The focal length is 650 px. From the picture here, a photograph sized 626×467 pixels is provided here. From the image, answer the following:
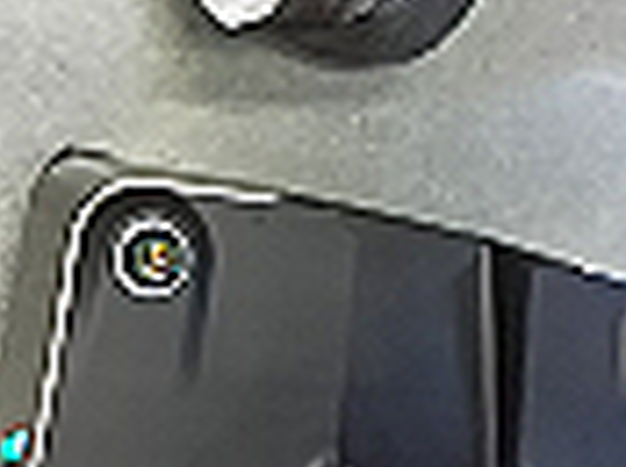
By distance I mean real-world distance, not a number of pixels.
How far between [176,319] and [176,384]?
4.6 centimetres

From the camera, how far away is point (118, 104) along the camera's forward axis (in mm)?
704

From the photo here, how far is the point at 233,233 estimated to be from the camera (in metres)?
0.484

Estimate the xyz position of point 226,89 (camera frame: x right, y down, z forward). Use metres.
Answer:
(-0.103, -0.171, 0.764)

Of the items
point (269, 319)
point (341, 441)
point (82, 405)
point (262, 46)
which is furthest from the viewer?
point (262, 46)

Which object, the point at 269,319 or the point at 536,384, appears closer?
the point at 269,319

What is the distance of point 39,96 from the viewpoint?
668mm

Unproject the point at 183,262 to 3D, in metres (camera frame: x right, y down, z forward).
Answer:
(-0.091, 0.020, 0.451)

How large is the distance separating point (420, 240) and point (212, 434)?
0.282 m

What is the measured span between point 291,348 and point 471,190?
552 mm

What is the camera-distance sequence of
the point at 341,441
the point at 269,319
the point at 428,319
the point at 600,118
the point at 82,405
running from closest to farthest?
the point at 82,405, the point at 269,319, the point at 341,441, the point at 428,319, the point at 600,118

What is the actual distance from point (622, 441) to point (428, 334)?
23.5 cm

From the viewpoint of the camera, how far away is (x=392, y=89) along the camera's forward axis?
89.0cm

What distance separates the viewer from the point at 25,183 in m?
0.672

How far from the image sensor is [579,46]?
42.03 inches

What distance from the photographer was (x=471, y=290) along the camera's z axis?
0.661 meters

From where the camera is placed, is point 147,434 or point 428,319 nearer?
point 147,434

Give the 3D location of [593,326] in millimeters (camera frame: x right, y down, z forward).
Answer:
(271, 91, 676)

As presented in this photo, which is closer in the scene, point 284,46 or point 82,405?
point 82,405

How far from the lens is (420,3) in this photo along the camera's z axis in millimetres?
692

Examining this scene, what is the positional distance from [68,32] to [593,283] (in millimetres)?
600

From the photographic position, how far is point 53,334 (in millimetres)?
420

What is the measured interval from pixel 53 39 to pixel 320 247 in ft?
1.273
